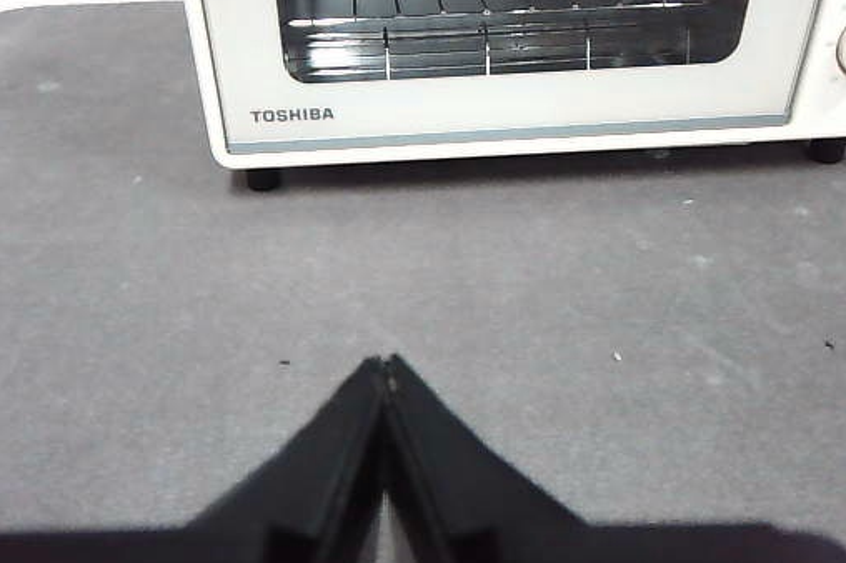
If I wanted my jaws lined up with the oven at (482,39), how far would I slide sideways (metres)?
0.047 metres right
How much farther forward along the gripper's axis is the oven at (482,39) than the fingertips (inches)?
10.6 inches
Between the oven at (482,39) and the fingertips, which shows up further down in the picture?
the fingertips
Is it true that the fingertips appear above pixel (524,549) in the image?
yes
